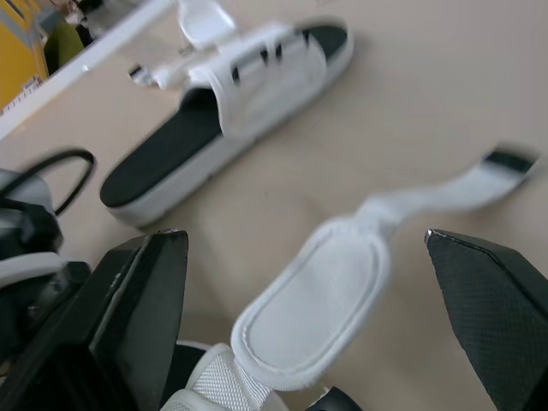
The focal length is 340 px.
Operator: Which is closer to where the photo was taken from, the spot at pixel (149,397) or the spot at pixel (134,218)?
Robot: The spot at pixel (149,397).
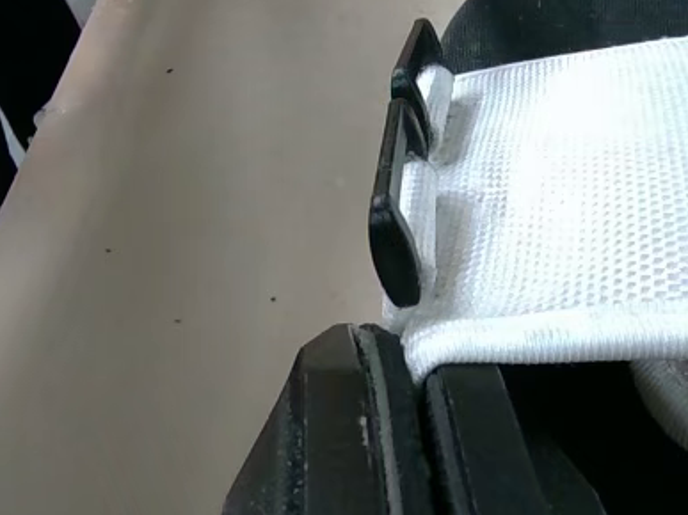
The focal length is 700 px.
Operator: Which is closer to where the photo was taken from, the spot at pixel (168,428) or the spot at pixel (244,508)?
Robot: The spot at pixel (244,508).
